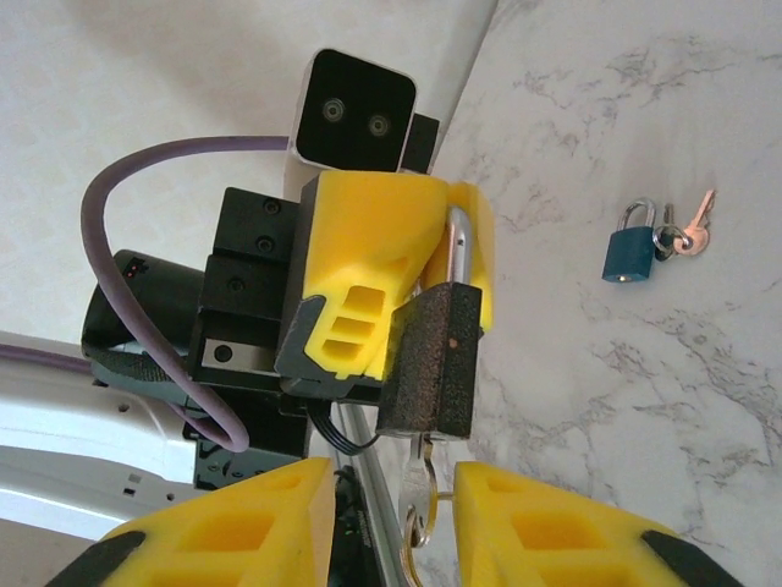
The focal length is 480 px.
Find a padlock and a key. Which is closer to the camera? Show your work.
Padlock: at (631, 245), depth ≈ 23.1 cm
Key: at (697, 231), depth ≈ 21.0 cm
Depths: 21.0 < 23.1
Answer: key
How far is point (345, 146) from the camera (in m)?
0.18
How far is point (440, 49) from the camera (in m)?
0.63
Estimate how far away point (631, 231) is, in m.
0.23
